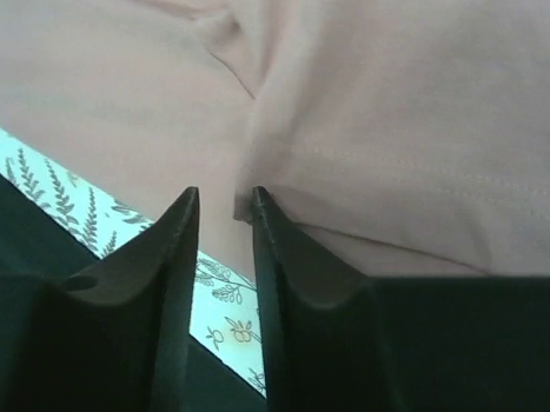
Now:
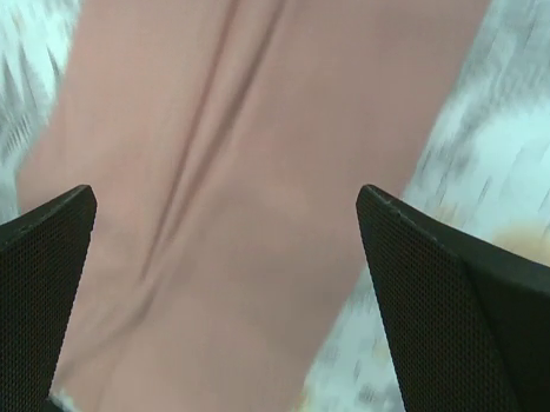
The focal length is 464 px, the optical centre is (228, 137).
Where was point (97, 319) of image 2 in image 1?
[51, 93]
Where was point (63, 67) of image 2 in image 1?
out of view
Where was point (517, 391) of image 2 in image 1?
on the gripper
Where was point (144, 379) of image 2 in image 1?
[101, 151]
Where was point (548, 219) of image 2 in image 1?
out of view
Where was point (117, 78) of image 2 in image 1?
out of view
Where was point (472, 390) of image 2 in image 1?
on the gripper
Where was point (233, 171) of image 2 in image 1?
out of view
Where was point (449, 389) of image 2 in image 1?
on the gripper
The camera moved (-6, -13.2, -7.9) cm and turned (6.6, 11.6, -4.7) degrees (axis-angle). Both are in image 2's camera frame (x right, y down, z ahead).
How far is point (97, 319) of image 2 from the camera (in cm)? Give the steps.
Same point in image 1: (51, 93)
Lens distortion: small
Corrected for the turn = (51, 93) rotated by (-6.6, -11.6, 4.7) degrees = (-63, 125)
Disparity in y = 125 - 319 = -194 px
Pixels from centre = 125 - 137 = -12 px
Depth = (focal length * move down - pixels from centre * move ahead) / disparity = (464 * (-13.2) - (-12) * (-7.9)) / (-194) = (-6124.8 - 94.8) / (-194) = -6219.6 / (-194) = 32.1 cm
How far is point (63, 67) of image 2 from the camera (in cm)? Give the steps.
Same point in image 1: out of view, so can't triangulate
Depth by eye ≈ 33.0 cm
